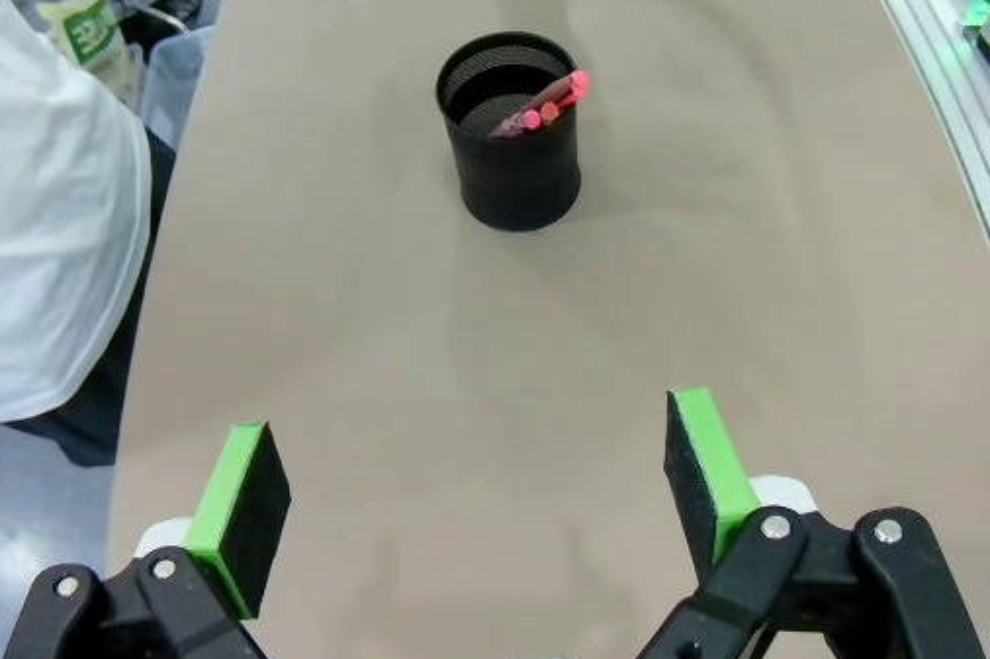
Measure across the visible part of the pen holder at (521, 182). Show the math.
True size ~ 12.4 cm
Edges: (503, 34), (513, 230)
Size in pixels = sqrt((513 - 503)**2 + (230 - 34)**2) = 196 px
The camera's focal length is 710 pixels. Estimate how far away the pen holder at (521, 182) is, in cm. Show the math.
Distance = focal length * true size / size in pixels = 710 * 12.4 / 196 = 44.9 cm
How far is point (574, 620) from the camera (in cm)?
33.7
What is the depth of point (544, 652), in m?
0.330
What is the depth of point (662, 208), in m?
0.454
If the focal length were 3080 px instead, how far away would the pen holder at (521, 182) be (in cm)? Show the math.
Distance = focal length * true size / size in pixels = 3080 * 12.4 / 196 = 194.9 cm
